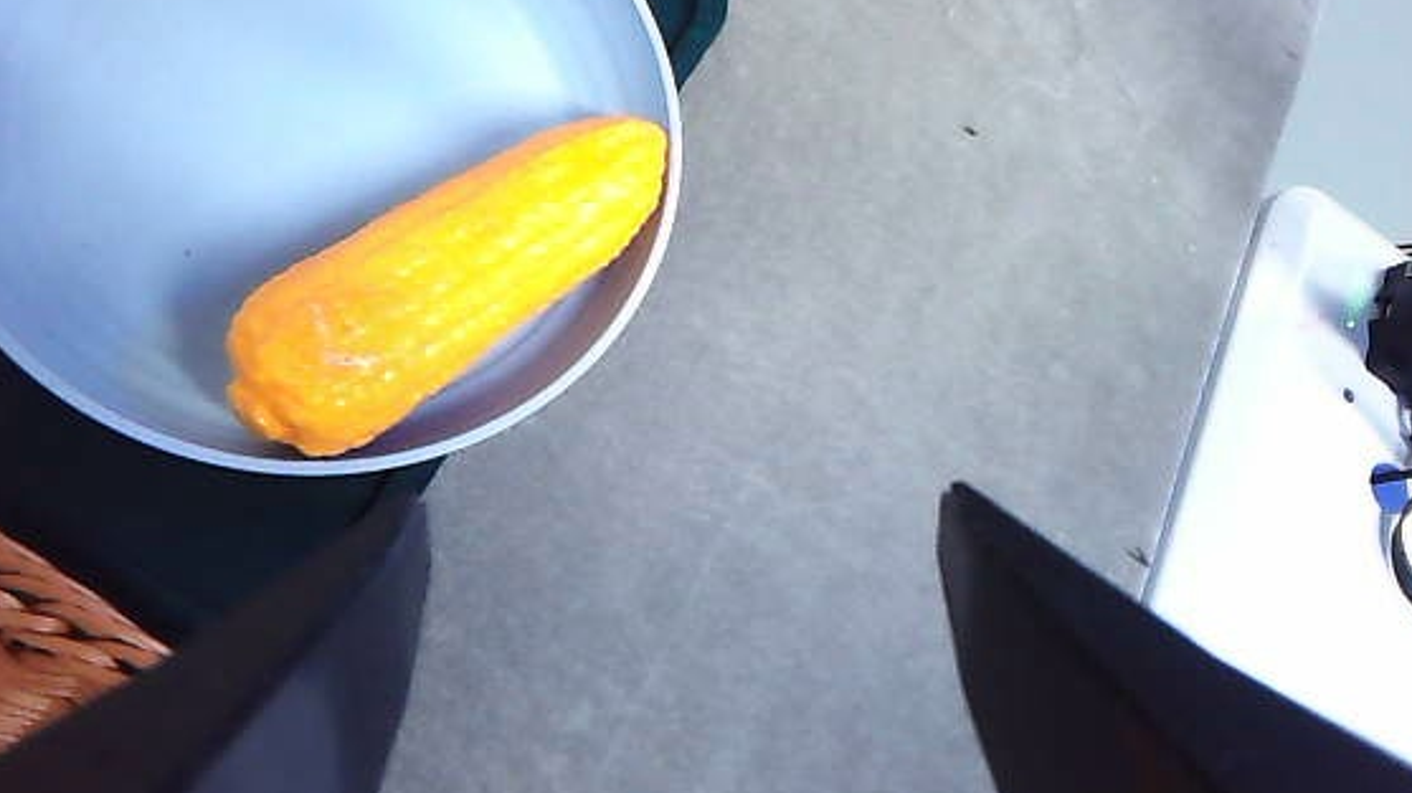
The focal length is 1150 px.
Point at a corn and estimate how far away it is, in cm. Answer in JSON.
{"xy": [447, 285], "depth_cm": 28.0}
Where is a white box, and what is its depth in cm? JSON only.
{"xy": [1304, 447], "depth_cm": 44.7}
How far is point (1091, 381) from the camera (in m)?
0.419
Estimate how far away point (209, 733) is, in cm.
7.7
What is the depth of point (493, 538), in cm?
32.3
